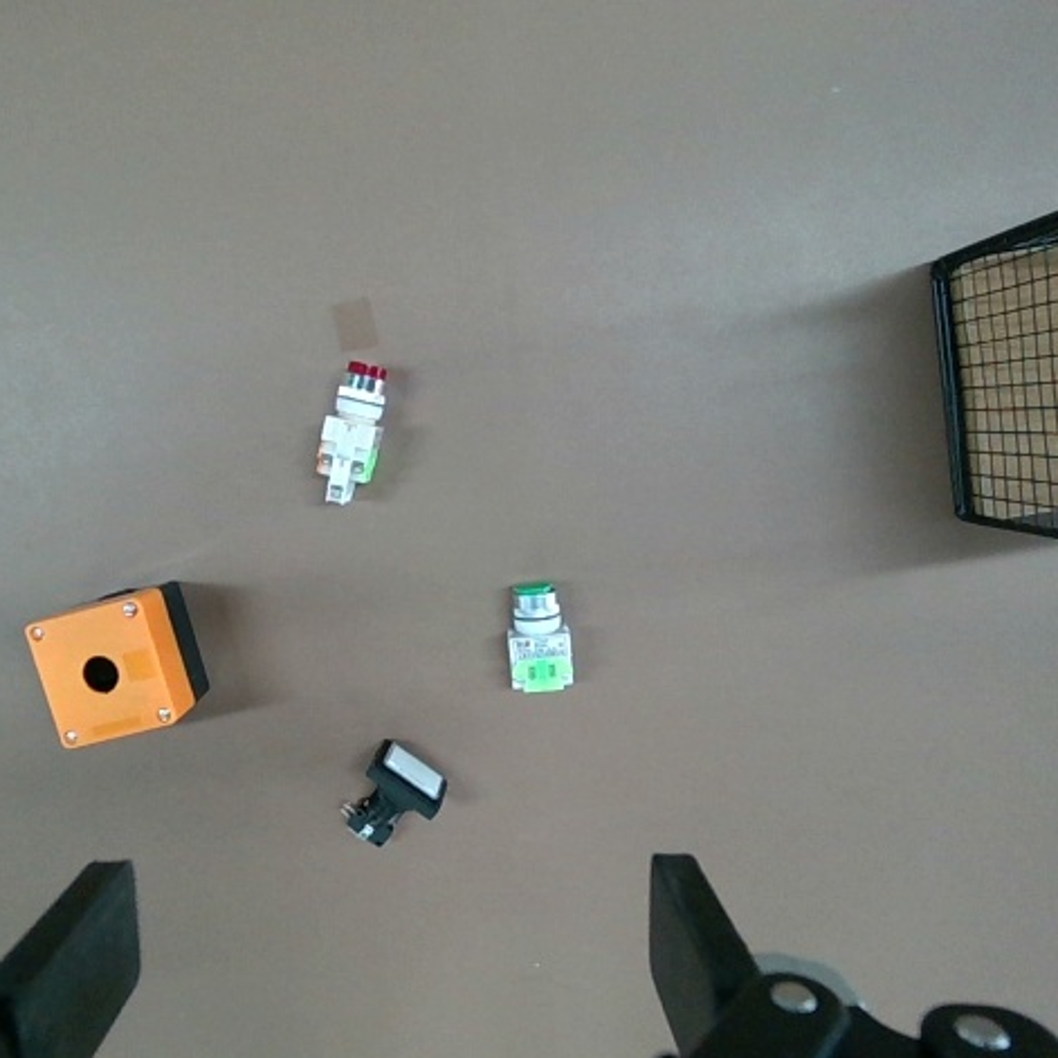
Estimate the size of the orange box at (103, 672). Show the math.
Physical size ≈ 8.6 cm
Opposite edges: (46, 692), (193, 643)
Size in pixels = √((193 - 46)² + (692 - 643)²) = 155 px
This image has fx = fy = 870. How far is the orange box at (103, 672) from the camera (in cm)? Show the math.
Depth = focal length · physical size / size in pixels = 870 · 8.6 / 155 = 48.3 cm
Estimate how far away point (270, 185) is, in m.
0.519
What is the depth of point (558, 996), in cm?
58.7
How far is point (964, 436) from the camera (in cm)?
51.9
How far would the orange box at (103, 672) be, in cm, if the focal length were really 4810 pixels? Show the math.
Depth = focal length · physical size / size in pixels = 4810 · 8.6 / 155 = 266.9 cm
